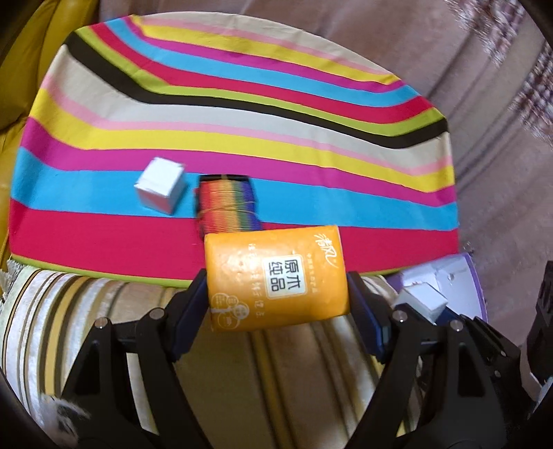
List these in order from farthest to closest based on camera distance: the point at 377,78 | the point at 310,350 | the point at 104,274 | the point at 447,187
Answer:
the point at 377,78 → the point at 447,187 → the point at 104,274 → the point at 310,350

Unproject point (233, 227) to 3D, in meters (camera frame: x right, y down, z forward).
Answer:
(-0.038, 0.009, 0.175)

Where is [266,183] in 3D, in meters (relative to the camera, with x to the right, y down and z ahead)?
(-0.016, -0.041, 0.262)

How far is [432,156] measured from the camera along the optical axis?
1.371ft

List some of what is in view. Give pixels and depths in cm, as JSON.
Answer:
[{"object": "cube box", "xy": [159, 186], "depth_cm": 17.5}, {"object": "tissue pack", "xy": [276, 279], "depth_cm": 10.4}, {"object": "slinky toy", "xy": [226, 204], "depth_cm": 18.7}]

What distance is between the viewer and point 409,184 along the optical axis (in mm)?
399

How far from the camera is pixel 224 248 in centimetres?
10.6

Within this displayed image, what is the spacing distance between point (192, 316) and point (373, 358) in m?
0.129

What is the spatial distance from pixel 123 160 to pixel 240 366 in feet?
0.855

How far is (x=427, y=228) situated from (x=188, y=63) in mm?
615

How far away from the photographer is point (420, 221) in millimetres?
342

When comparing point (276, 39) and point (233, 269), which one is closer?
point (233, 269)

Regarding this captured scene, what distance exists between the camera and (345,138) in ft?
1.314

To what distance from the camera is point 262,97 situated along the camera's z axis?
39.3 cm

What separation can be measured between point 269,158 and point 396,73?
0.604 m

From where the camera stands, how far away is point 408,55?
43.6 centimetres

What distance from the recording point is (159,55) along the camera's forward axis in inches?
12.35

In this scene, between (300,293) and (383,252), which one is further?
(383,252)
